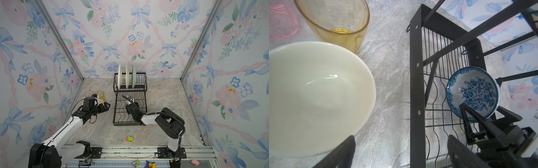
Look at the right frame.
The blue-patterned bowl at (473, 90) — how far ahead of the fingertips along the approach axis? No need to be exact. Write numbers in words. Six inches
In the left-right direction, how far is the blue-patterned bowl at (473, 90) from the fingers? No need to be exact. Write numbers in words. Right by seven inches
